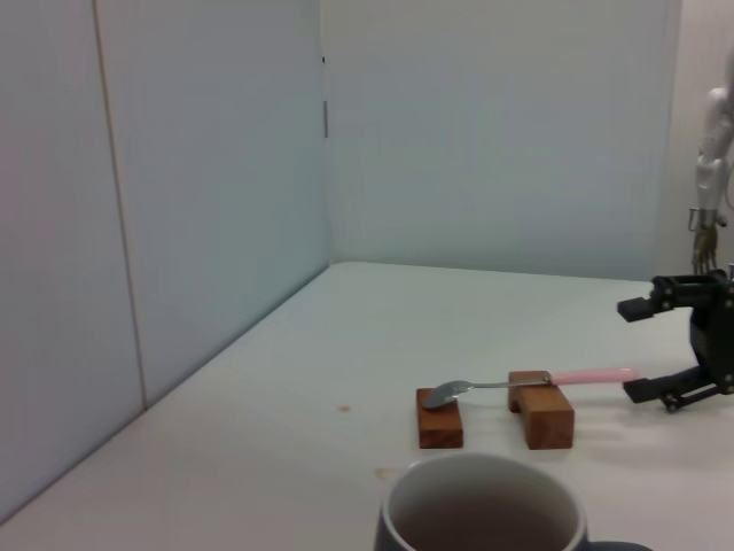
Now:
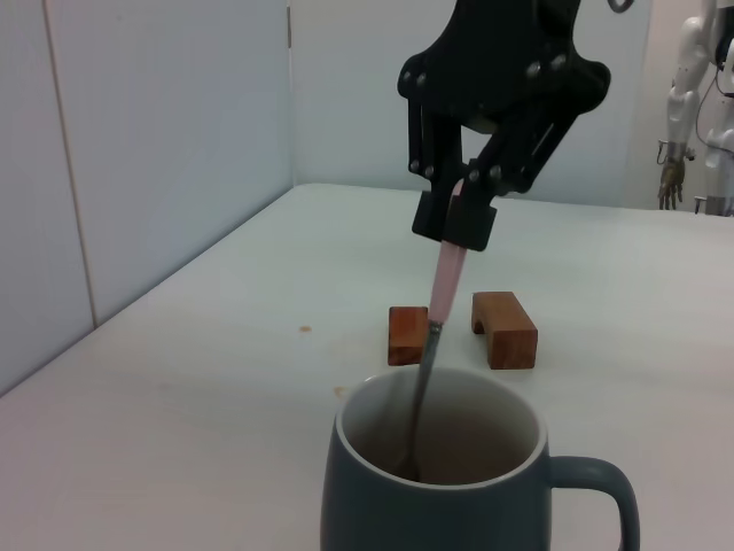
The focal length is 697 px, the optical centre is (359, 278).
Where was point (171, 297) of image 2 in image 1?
[216, 378]
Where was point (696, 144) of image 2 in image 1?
[727, 210]
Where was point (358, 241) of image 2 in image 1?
[393, 319]
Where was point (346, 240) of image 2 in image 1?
[382, 318]
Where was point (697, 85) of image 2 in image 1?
[725, 153]
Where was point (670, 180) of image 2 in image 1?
[703, 247]
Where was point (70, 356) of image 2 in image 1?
[122, 438]
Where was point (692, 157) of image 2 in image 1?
[724, 224]
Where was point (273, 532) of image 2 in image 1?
out of view
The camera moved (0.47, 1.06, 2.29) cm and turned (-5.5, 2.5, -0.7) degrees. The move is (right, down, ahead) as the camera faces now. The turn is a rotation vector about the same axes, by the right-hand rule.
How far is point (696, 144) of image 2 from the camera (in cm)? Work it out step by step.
Match in image 1: (727, 210)
Lens distortion: small
Without the rotation = (727, 210) rotated by (5.5, -2.5, 0.7) degrees = (695, 148)
Disparity in y = 148 - 144 = 4 px, too small to triangulate
Depth by eye ≈ 232.0 cm
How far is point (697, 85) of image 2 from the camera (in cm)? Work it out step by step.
Match in image 1: (725, 153)
Lens distortion: small
Without the rotation = (725, 153) rotated by (5.5, -2.5, 0.7) degrees = (696, 90)
Disparity in y = 90 - 85 = 5 px, too small to triangulate
Depth by eye ≈ 214.0 cm
